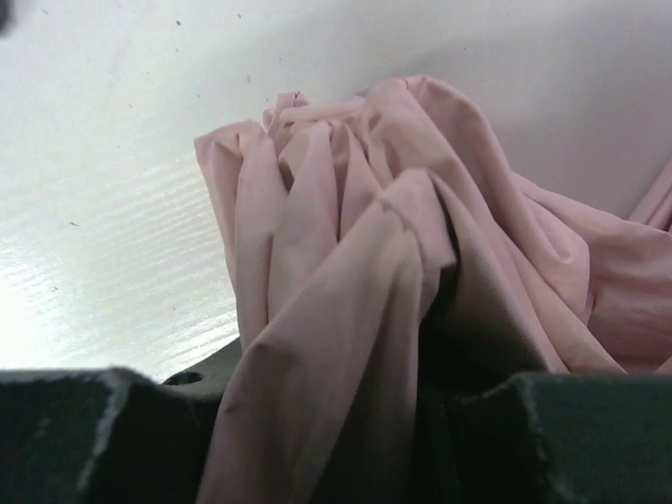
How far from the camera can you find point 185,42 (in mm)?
138

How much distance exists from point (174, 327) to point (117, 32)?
105 millimetres

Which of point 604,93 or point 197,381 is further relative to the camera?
point 604,93

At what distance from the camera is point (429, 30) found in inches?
5.50

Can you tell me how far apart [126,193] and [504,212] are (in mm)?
126

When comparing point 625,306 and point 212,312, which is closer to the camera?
point 625,306

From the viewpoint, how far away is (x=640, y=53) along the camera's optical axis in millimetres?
142

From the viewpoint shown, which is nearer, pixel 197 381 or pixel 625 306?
pixel 197 381

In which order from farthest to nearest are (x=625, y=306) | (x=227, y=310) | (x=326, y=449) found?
(x=227, y=310)
(x=625, y=306)
(x=326, y=449)

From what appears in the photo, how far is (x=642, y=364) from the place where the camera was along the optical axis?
12.9 centimetres

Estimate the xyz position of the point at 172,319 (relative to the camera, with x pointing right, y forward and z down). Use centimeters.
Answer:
(-6.3, 15.9, 2.6)

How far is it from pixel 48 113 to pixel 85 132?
1.3cm

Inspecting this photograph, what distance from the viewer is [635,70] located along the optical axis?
0.14m

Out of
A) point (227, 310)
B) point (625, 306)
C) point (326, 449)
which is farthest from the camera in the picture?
point (227, 310)

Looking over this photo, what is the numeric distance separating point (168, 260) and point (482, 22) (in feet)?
0.46

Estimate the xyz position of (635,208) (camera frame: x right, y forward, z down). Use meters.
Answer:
(0.113, 0.154, -0.016)

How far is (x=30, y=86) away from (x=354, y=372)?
0.15 meters

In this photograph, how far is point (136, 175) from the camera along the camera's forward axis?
0.15 metres

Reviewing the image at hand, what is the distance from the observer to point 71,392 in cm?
3.4

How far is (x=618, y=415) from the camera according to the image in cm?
3.2

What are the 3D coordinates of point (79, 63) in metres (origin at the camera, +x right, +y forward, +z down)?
(-0.086, 0.138, -0.063)

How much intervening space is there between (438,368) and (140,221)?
120 millimetres

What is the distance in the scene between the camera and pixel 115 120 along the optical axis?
142 mm
